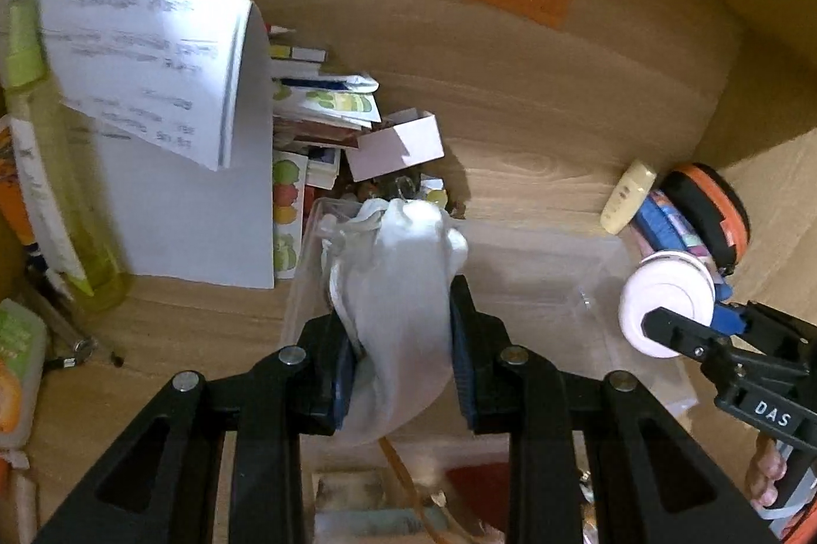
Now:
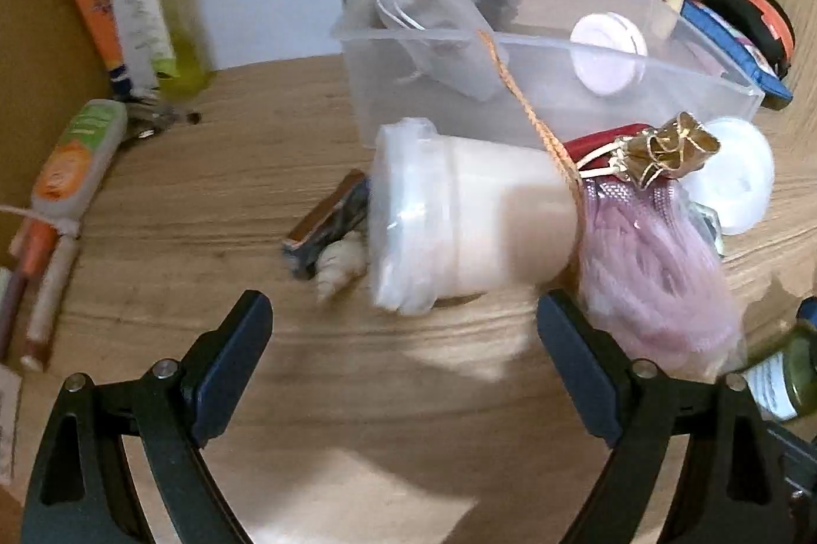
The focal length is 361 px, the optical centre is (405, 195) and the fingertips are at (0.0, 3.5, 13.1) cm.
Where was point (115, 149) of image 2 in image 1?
[41, 371]
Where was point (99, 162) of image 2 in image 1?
[29, 390]
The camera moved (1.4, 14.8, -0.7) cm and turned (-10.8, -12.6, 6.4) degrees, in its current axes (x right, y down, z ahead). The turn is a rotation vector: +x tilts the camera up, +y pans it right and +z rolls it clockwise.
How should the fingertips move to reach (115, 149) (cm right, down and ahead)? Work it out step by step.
Match in image 1: (41, 371)
Lens distortion: too large to triangulate
Estimated depth ~ 19.9 cm
Right of the camera ~ -21.2 cm
Down from the camera ~ -3.4 cm
Offset = (right, down, depth) - fingertips = (-21.2, -3.4, 19.9) - (0.0, 3.5, 13.1) = (-21.2, -6.9, 6.8) cm
Would the fingertips close on that exact spot? no
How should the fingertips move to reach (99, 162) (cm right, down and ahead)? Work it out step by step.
Match in image 1: (29, 390)
Lens distortion: too large to triangulate
Estimated depth ~ 17.9 cm
Right of the camera ~ -20.8 cm
Down from the camera ~ -2.2 cm
Offset = (right, down, depth) - fingertips = (-20.8, -2.2, 17.9) - (0.0, 3.5, 13.1) = (-20.8, -5.7, 4.8) cm
Would the fingertips close on that exact spot? no
